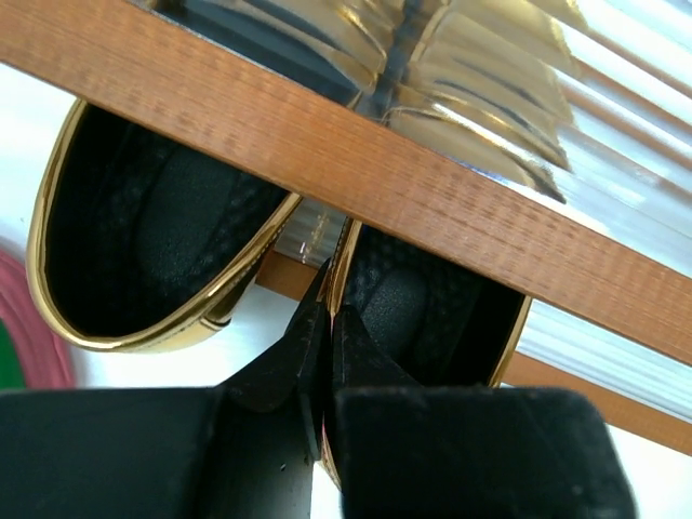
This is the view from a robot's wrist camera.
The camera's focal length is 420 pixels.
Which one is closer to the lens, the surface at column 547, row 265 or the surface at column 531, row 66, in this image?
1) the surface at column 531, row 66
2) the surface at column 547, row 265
2)
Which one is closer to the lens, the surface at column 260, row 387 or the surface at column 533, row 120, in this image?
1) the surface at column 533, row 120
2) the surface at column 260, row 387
2)
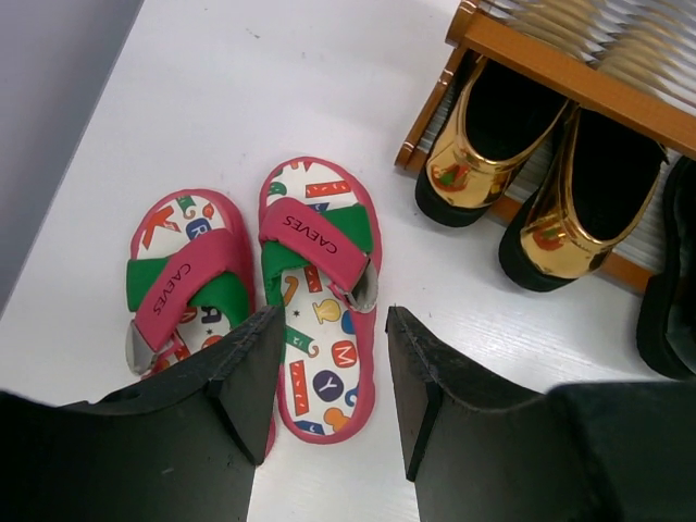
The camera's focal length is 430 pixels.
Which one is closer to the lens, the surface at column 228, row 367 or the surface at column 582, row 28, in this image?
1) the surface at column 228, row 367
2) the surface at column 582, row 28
1)
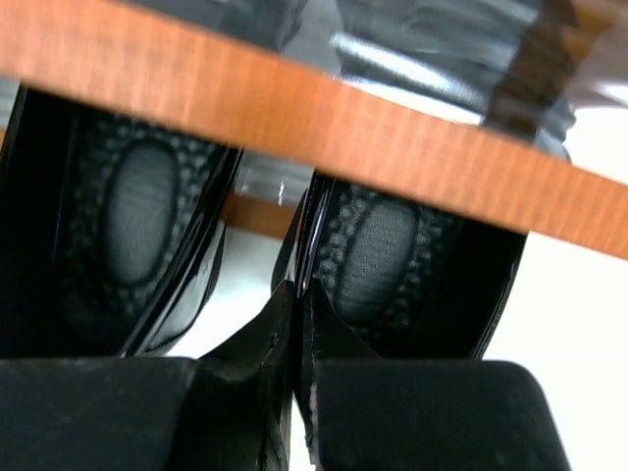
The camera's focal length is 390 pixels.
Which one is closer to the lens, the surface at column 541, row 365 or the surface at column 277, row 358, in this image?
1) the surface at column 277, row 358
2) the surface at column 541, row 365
1)
